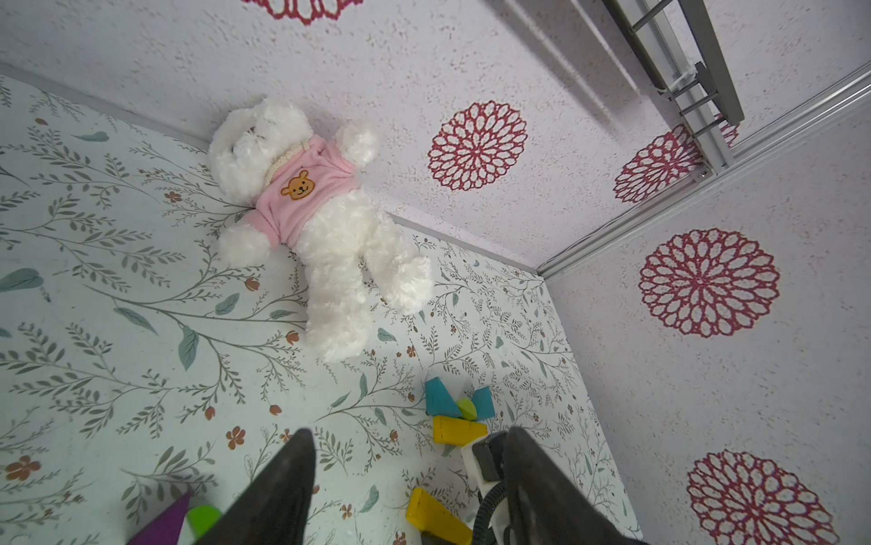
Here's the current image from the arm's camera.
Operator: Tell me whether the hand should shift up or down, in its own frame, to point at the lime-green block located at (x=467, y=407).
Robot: down
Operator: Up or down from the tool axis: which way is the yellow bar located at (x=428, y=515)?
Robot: down
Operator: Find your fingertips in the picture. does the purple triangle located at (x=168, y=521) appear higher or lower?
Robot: lower
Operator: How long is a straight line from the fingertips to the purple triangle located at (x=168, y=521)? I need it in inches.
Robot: 9.4
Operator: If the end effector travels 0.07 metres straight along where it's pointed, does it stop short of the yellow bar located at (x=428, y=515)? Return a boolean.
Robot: true
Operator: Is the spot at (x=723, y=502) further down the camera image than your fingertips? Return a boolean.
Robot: true
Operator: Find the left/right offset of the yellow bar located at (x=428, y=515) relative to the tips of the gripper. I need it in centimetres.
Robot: right 1.4
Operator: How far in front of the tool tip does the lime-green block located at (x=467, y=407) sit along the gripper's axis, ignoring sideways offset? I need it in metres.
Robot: 0.229
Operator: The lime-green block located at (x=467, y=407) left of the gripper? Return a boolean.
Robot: false
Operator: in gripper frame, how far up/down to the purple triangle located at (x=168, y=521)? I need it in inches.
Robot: down 6.2
